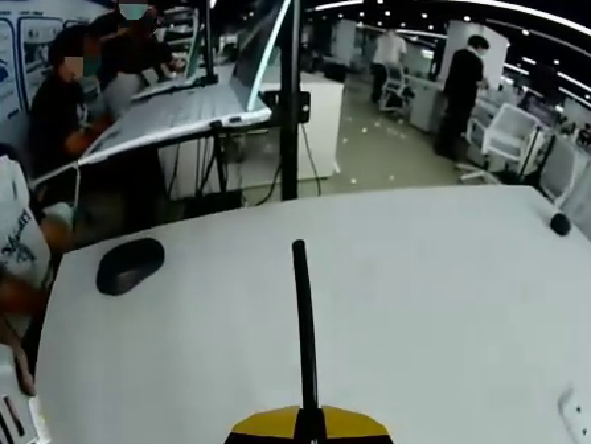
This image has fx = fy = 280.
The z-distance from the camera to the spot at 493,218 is 46 cm.
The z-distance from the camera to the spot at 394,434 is 17 cm.
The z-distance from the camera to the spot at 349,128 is 320 cm.
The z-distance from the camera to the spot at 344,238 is 37 cm.
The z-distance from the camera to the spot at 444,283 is 31 cm.
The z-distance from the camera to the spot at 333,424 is 7 cm.
